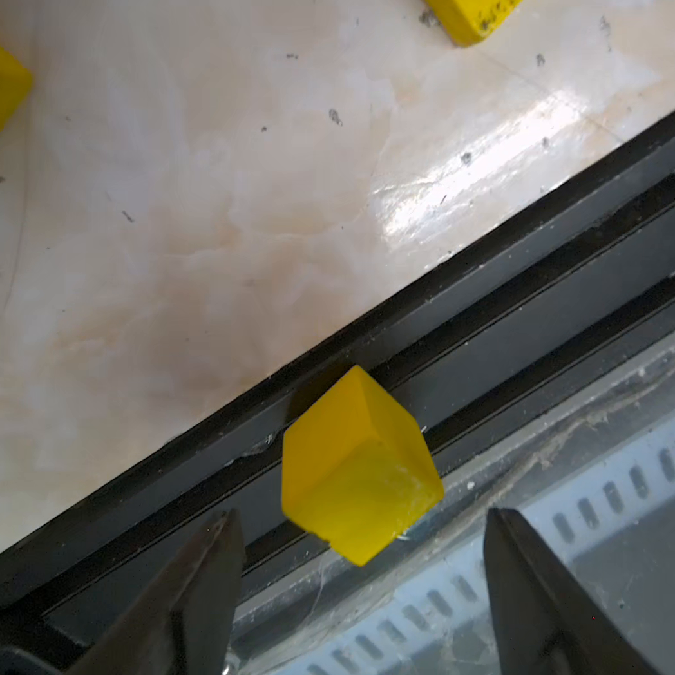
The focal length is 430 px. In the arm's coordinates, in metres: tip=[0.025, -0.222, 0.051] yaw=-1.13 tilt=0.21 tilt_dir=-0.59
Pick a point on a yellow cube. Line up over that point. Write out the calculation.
Yellow cube: pixel (361, 480)
Where the gripper would land: (351, 496)
Offset right in the picture ≈ 0.002 m
Offset up in the picture ≈ 0.005 m
Picture right, in the arm's axes = (cos(yaw), sin(yaw)) = (cos(-1.13), sin(-1.13)) = (0.427, -0.904)
Picture up, in the arm's axes = (-sin(yaw), cos(yaw)) = (0.904, 0.427)
Move = offset right * picture right + offset up * picture up = 0.002 * (0.427, -0.904) + 0.005 * (0.904, 0.427) = (0.005, 0.000) m
New position = tip + move = (0.025, -0.222) + (0.005, 0.000) = (0.030, -0.222) m
Distance to move = sqrt(0.005^2 + 0.000^2) = 0.005 m
Lined up before the move (within 0.02 m)? 0.005 < 0.02, so yes
